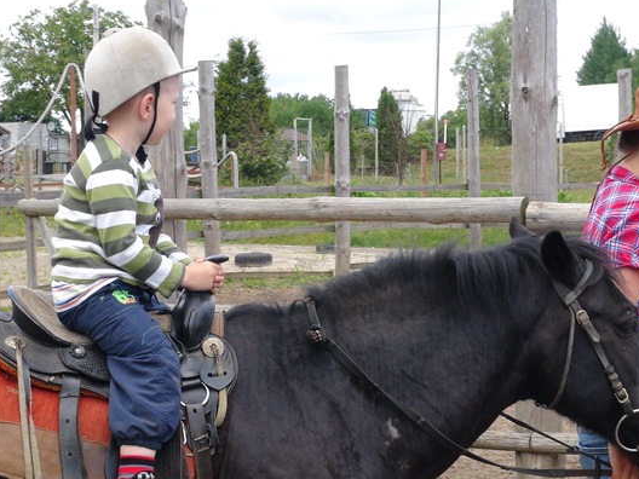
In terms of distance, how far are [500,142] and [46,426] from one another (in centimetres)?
4467

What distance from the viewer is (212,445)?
7.24ft

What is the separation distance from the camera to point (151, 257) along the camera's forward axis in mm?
2265

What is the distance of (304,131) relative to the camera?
215 feet

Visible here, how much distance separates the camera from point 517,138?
4299 millimetres

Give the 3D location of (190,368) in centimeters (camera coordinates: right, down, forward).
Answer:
(-34, 34, 227)

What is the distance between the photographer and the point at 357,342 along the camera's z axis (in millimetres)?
2399

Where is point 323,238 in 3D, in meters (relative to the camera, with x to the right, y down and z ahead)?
(0.09, -0.01, 17.42)

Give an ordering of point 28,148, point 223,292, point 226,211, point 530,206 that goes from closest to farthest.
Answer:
point 530,206 → point 226,211 → point 223,292 → point 28,148

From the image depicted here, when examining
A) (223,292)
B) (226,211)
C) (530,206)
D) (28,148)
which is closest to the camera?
(530,206)

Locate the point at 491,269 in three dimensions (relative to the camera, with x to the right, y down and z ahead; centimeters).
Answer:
(50, 9, 240)

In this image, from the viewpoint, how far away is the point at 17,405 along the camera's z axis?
2209mm

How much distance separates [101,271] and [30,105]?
44632mm

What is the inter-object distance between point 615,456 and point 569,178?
3031 centimetres

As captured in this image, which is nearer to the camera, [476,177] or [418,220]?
[418,220]

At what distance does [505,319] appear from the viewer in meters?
2.39

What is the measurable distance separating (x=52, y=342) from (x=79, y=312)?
0.11m

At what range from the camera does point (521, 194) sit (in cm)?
430

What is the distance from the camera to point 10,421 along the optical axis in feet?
7.18

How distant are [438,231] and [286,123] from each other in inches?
2247

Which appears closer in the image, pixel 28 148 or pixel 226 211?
pixel 226 211

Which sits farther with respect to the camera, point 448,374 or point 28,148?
point 28,148

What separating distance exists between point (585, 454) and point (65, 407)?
1.63 m
